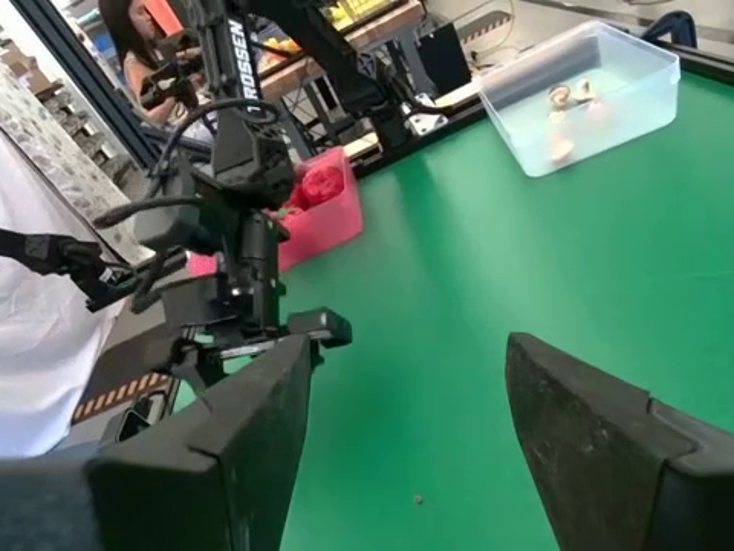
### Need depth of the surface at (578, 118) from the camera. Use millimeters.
558mm

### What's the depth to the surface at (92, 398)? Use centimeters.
250.5cm

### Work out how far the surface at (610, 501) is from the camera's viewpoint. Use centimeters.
7.0cm

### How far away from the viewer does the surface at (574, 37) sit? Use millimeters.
760mm

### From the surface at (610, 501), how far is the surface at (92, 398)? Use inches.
113.5in

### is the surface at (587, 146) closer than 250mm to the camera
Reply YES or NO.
NO

